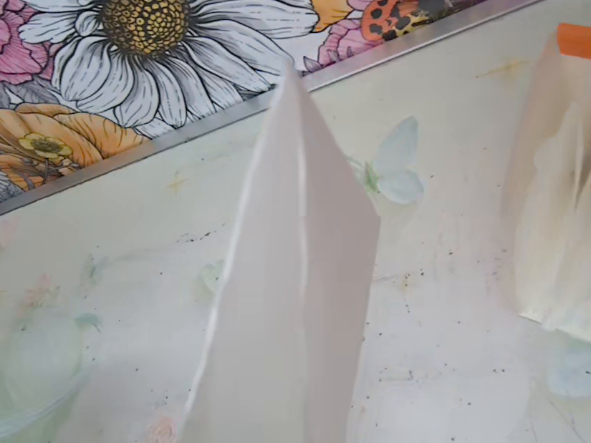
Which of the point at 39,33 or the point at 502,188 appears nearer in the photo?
the point at 502,188

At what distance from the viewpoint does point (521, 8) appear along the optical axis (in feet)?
1.46

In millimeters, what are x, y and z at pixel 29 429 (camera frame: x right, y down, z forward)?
(-313, 231, 568)

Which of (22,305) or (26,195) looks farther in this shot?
(26,195)

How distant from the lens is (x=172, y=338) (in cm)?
50.6

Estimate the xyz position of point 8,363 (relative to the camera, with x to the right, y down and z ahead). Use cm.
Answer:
(-37.0, 17.5, 63.3)

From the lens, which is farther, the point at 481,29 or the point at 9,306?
the point at 9,306

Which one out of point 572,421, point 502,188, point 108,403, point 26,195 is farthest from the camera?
point 26,195

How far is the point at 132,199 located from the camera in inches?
24.43

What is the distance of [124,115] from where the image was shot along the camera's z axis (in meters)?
0.64

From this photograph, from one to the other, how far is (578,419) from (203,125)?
49.9 centimetres

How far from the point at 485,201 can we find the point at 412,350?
0.13 metres

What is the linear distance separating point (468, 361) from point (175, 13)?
1.336 feet

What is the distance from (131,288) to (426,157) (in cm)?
35.9

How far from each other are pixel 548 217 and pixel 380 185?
18.7cm

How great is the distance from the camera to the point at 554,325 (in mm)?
319

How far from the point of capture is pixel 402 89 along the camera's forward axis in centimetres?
46.8

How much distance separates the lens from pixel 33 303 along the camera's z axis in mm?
650

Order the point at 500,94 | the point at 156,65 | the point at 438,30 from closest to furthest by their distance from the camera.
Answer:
the point at 500,94
the point at 438,30
the point at 156,65

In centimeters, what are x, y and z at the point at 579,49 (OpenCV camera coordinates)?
(15.3, -8.5, 25.7)

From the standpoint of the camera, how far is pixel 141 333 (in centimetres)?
53.1

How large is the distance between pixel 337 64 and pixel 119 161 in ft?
1.08

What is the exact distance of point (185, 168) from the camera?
59.1 centimetres
